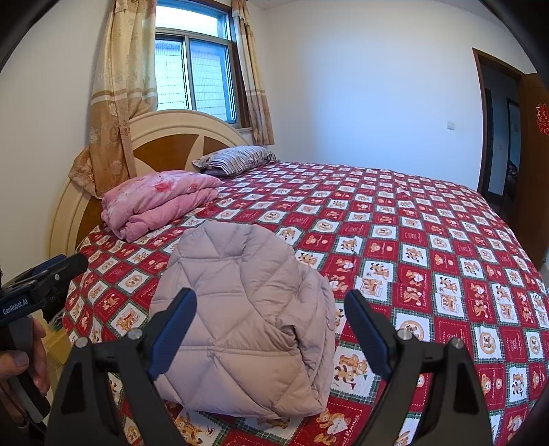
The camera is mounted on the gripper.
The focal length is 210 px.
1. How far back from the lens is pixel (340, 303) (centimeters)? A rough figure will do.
39 cm.
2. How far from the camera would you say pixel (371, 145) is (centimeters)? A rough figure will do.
164 cm.
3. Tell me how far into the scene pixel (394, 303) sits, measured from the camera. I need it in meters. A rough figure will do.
0.36 m.
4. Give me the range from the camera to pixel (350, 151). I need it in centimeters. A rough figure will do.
172 cm.
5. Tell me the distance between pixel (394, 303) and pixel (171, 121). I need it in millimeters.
1457 mm.
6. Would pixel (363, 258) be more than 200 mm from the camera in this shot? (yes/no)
Yes.
